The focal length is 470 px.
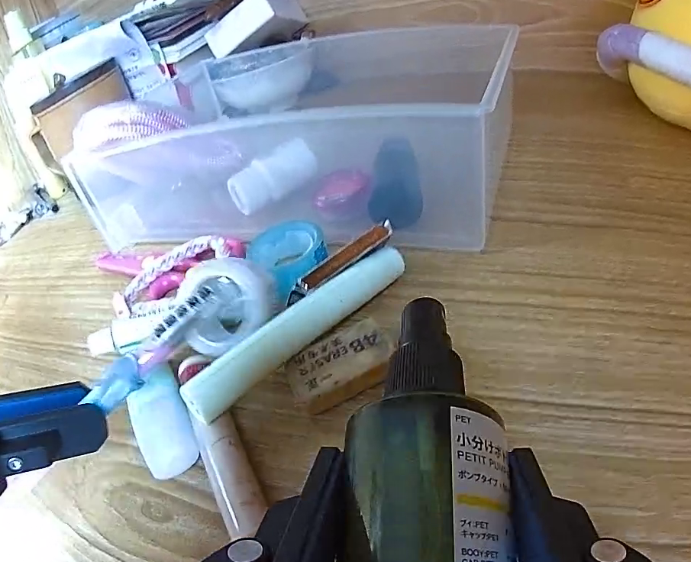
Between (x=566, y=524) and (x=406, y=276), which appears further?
(x=406, y=276)

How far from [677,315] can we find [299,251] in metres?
0.174

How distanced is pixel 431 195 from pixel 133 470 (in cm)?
16.8

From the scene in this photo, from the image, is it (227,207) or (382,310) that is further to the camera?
(227,207)

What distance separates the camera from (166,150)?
229 millimetres

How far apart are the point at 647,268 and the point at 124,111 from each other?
10.86 inches

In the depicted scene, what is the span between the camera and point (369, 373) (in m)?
0.163

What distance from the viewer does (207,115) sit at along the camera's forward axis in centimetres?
37.9

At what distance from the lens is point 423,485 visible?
3.35 inches

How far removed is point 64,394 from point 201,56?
366 millimetres

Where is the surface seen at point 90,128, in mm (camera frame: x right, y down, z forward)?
(-151, -92, 238)

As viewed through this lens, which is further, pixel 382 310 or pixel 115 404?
pixel 382 310

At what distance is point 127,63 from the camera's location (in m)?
0.382

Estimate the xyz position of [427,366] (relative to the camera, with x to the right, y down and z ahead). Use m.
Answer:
(0.021, 0.022, 0.119)

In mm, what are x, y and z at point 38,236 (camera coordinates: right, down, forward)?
(-302, -54, 391)

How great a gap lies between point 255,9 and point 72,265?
0.260 m

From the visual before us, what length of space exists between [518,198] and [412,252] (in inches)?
2.72

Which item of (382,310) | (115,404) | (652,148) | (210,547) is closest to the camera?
(210,547)

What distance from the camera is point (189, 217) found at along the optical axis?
0.264m

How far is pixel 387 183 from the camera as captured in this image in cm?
20.1

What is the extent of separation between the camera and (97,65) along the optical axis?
346mm

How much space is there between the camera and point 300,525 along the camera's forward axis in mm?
81

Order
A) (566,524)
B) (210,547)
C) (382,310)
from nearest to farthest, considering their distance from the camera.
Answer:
(566,524) < (210,547) < (382,310)
